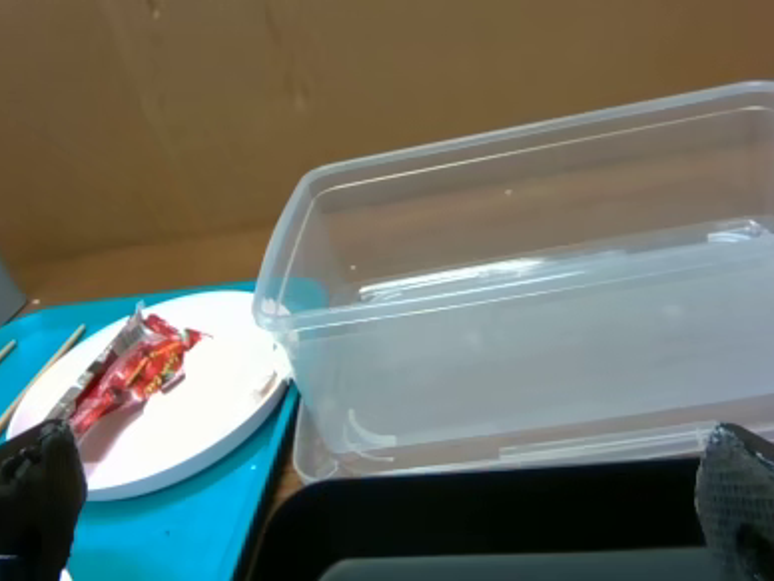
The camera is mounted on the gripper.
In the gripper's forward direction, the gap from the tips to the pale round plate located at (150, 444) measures 22.1 centimeters.
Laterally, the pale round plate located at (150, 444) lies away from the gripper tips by 14.2 centimeters left.
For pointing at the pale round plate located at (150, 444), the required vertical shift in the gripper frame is down.
